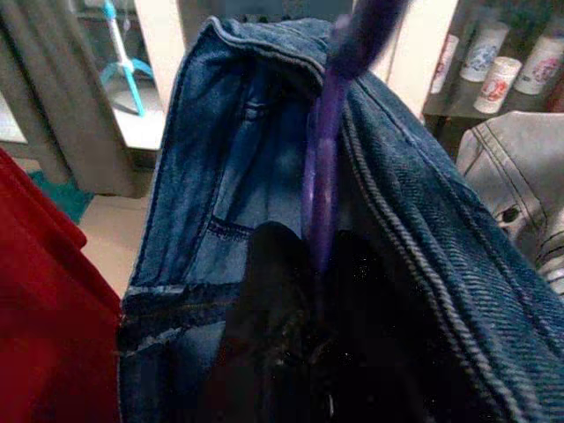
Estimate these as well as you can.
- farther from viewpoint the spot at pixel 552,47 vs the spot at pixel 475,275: spot at pixel 552,47
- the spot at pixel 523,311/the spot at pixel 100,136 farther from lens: spot at pixel 100,136
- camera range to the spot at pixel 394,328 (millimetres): 64
